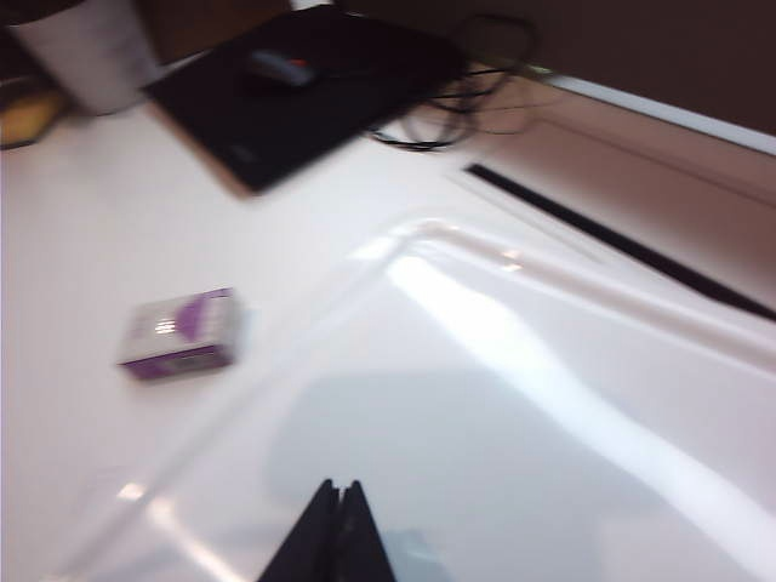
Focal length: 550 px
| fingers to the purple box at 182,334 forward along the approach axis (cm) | 23 |
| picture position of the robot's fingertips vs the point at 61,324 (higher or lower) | lower |
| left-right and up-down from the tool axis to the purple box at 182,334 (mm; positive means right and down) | (-136, 134) |
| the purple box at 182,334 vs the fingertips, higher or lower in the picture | higher |
